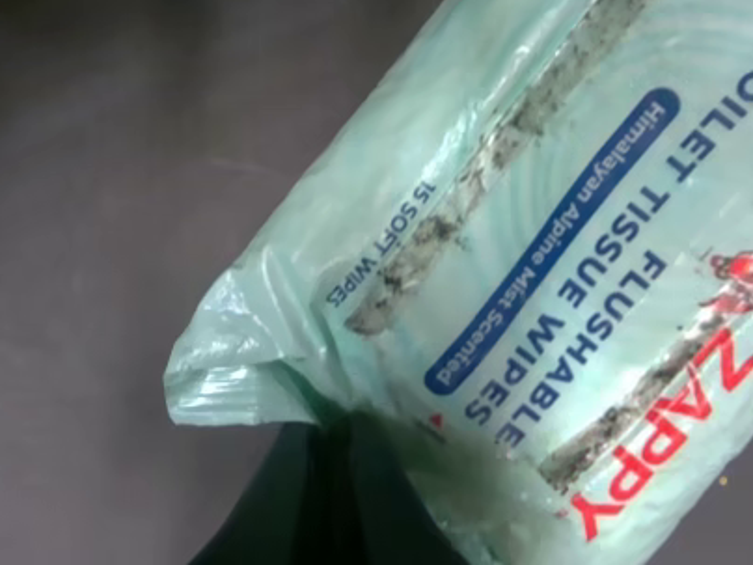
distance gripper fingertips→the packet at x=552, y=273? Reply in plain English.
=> The Euclidean distance from the gripper fingertips to the packet at x=552, y=273 is 4.4 cm.
